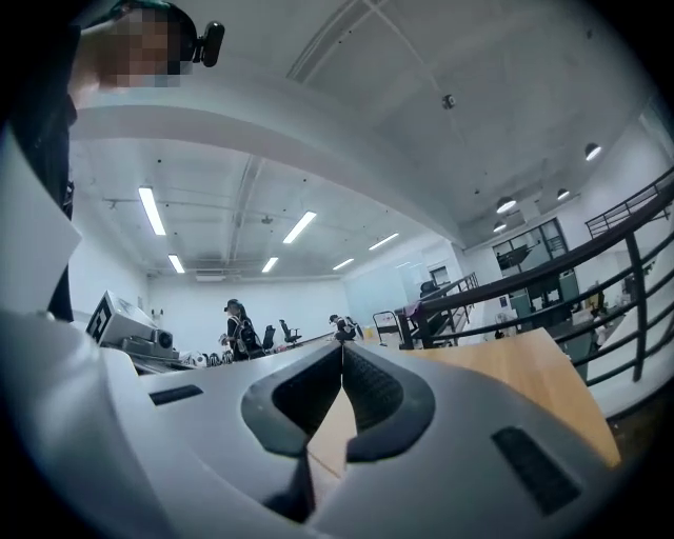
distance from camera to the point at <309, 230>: 4.93 metres
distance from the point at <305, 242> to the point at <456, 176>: 5.13 metres
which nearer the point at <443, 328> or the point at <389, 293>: the point at <443, 328>
